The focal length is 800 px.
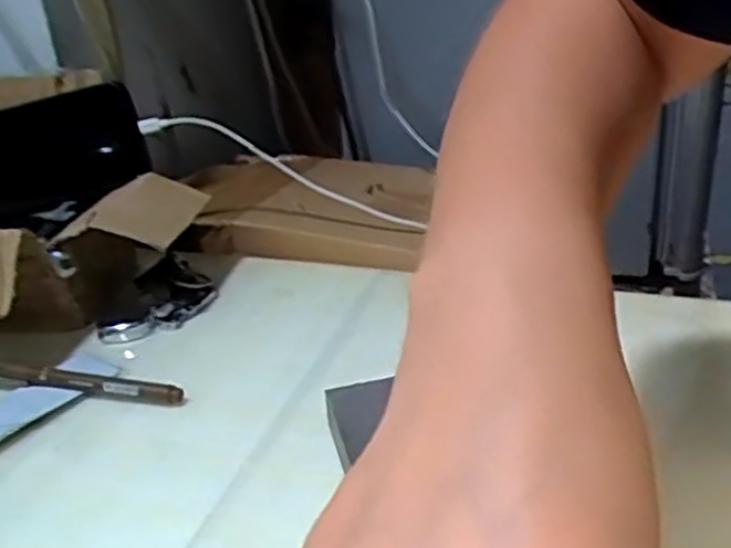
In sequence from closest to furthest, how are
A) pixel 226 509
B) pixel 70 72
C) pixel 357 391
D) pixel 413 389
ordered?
pixel 413 389 < pixel 226 509 < pixel 357 391 < pixel 70 72

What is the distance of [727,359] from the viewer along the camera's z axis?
1.550ft

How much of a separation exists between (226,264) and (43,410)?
8.52 inches

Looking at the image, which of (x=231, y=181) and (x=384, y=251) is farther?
(x=231, y=181)

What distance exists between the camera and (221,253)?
66.9 cm

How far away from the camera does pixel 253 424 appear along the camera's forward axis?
0.456 m

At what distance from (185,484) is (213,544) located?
4.7 centimetres

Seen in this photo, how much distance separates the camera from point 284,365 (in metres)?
0.505

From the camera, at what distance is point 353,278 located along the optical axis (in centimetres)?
60.6

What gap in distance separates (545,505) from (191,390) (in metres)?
0.369

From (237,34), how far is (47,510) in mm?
649

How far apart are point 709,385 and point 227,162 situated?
513mm

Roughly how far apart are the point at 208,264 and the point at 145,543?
12.04 inches

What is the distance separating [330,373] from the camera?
0.494m

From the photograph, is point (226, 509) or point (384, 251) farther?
point (384, 251)

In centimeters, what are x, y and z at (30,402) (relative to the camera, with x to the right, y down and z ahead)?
(-20.0, 7.7, 48.5)

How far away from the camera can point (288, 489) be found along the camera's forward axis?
41.2cm

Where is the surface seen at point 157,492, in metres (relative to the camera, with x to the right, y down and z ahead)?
(-0.107, 0.113, 0.416)

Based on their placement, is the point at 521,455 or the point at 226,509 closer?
the point at 521,455

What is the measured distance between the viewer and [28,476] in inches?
17.06

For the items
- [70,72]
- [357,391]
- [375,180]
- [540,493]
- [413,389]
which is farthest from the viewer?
[375,180]

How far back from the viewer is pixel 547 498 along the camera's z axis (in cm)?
14.4

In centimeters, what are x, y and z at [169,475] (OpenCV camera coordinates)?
(-10.3, 10.7, 42.6)
